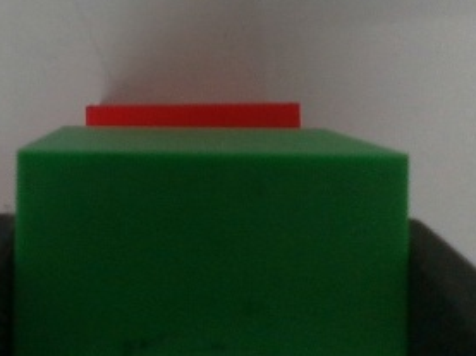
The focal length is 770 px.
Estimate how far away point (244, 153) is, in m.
0.100
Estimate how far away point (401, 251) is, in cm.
10.3
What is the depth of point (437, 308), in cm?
9.4
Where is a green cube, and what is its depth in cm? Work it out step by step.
Pixel: (212, 239)
Opposite edges: (16, 257), (406, 257)
Apparent size = 406 - 16 = 390 px
Real size: about 5.1 cm
Distance from the camera = focal length * real size / apparent size = 770 * 5.1 / 390 = 10.1 cm
